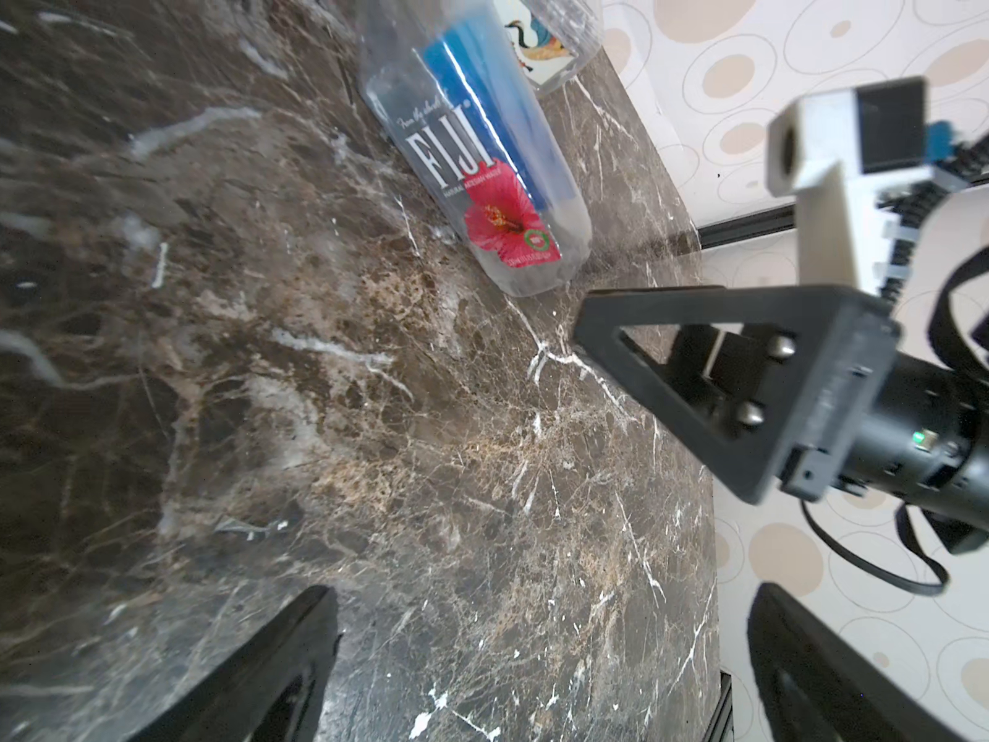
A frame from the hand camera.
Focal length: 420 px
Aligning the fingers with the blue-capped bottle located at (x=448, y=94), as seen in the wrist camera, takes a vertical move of eleven centimetres up.
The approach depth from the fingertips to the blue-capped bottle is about twelve centimetres.
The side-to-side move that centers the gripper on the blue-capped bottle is three centimetres to the left.
